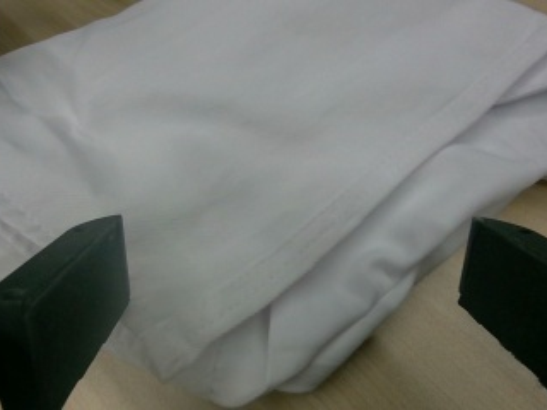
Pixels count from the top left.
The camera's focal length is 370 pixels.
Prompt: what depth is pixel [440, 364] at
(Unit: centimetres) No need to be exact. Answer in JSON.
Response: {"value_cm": 12}

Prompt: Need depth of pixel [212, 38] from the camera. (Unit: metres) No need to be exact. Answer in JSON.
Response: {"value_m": 0.15}

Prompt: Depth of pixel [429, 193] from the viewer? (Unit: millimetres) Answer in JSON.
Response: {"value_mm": 124}

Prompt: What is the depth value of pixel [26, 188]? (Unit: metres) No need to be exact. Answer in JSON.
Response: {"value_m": 0.12}

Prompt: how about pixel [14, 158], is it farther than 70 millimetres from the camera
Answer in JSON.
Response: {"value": true}

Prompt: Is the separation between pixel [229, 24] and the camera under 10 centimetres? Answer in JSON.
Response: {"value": false}

